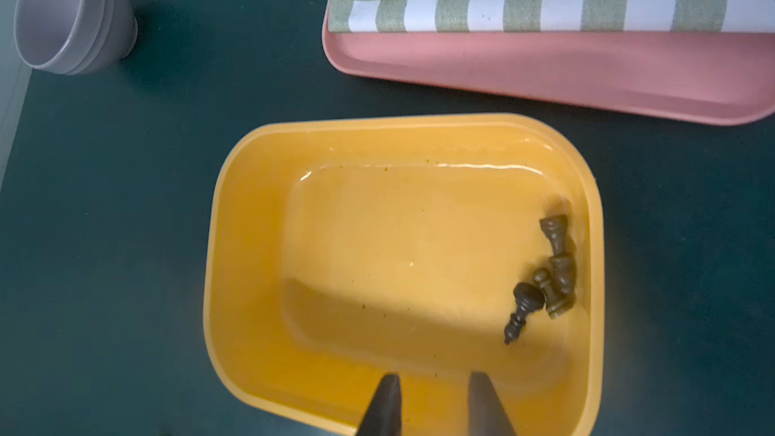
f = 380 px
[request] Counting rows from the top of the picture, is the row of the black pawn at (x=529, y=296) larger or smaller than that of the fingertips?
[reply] smaller
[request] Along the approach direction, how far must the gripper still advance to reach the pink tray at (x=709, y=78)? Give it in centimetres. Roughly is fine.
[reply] 16 centimetres
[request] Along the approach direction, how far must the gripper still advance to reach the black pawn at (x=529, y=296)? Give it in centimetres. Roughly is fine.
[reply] 12 centimetres
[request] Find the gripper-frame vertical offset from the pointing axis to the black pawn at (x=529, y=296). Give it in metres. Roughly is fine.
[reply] down: 0.07 metres
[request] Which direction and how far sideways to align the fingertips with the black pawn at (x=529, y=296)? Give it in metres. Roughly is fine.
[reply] right: 0.06 metres
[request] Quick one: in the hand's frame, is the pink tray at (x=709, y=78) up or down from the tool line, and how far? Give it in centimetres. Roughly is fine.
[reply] up: 4 centimetres
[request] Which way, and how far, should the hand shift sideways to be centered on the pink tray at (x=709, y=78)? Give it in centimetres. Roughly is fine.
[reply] right: 16 centimetres
